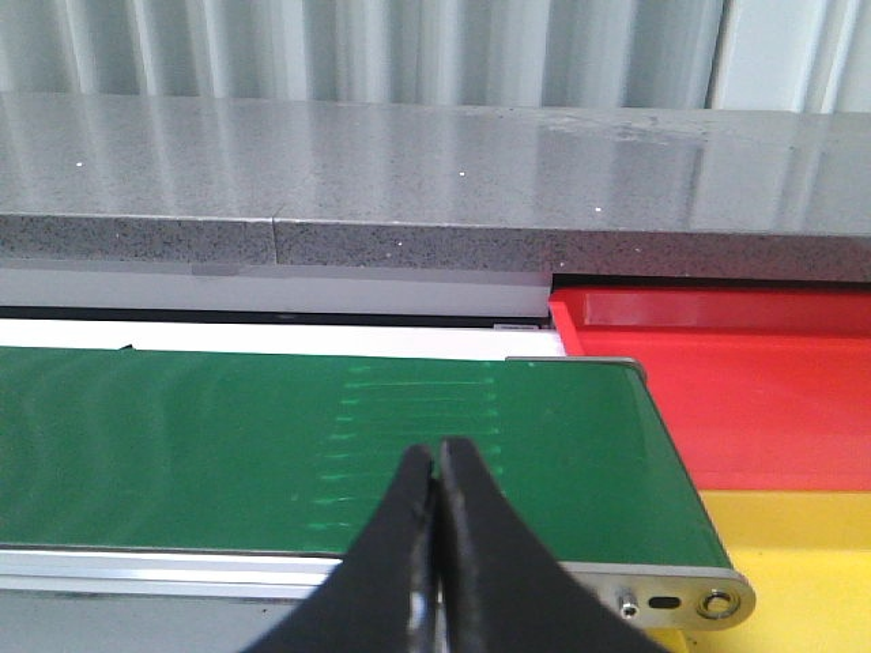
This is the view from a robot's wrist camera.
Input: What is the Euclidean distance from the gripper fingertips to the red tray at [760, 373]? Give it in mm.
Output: 441 mm
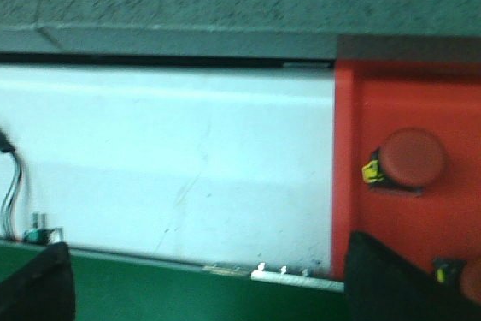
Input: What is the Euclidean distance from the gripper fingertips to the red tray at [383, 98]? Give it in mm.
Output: 273 mm
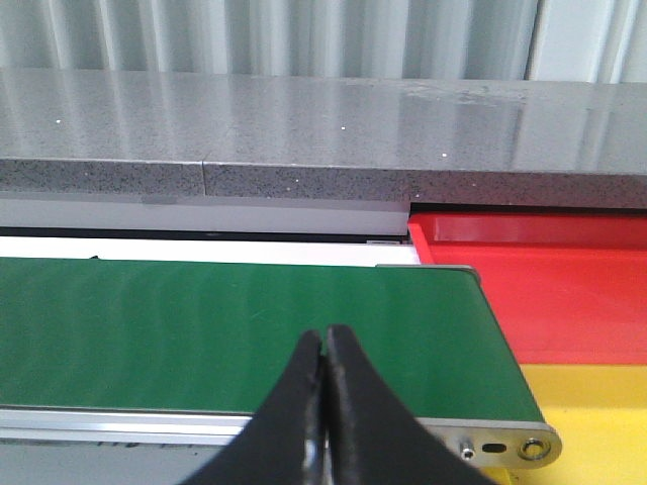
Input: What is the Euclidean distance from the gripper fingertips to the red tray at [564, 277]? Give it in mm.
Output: 439 mm
